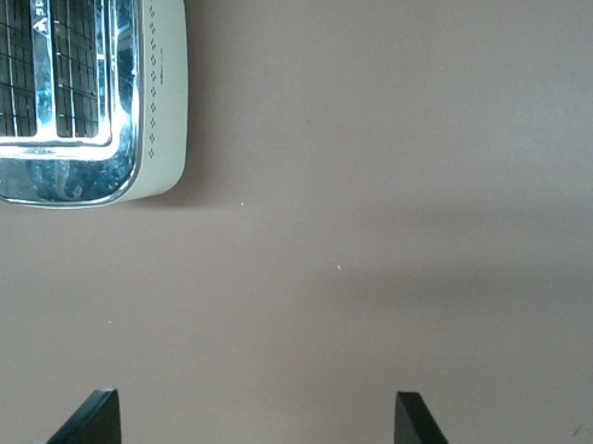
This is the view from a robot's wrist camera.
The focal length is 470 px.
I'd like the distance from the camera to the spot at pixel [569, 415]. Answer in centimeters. The estimated depth of the spot at pixel [569, 415] from the camera is 59.1 cm.
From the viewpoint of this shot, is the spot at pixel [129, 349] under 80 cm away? yes
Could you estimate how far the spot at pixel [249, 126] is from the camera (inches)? Seen from the camera, the spot at pixel [249, 126] lies at a depth of 21.8 in.
